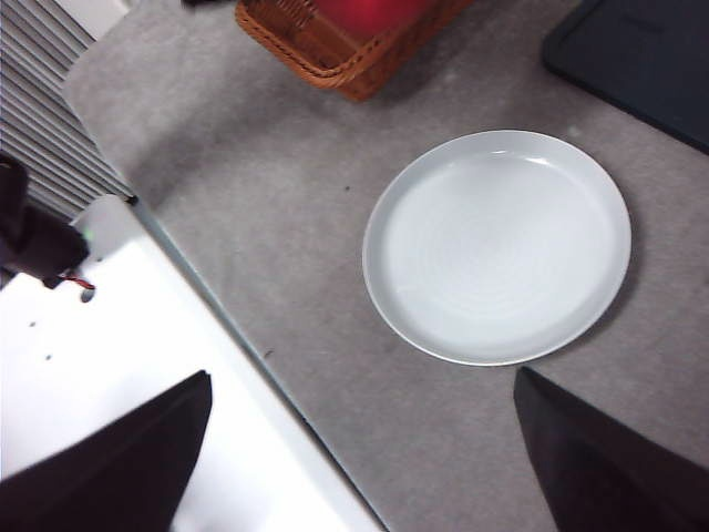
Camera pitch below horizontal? 58°
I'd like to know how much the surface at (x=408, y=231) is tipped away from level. 4°
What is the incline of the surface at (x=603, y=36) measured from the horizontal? 0°
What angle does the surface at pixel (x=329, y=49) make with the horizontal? 1°
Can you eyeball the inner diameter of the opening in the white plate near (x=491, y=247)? 18 centimetres
